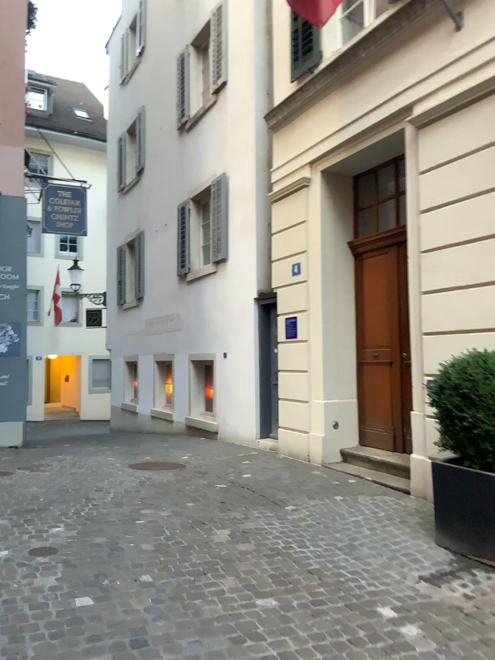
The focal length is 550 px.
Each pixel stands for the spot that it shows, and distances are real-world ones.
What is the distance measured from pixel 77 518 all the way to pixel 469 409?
9.78 ft

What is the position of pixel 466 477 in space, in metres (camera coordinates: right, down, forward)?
(1.47, 1.03, 3.67)

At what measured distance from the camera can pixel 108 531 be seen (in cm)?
394

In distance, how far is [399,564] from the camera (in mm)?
3588

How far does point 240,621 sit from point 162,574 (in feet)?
2.23

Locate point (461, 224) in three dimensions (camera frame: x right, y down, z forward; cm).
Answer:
(184, -84, 470)

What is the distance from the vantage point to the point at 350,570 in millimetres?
3475

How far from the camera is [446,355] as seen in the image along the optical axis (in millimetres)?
4820

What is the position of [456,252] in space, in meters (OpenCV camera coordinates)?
(1.82, -0.61, 4.76)

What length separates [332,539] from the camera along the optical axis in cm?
403

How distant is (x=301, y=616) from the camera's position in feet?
9.28

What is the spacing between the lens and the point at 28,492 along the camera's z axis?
16.3 feet

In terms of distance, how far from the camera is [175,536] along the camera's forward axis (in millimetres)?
3932

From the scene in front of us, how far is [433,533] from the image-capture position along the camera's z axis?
4.13 meters
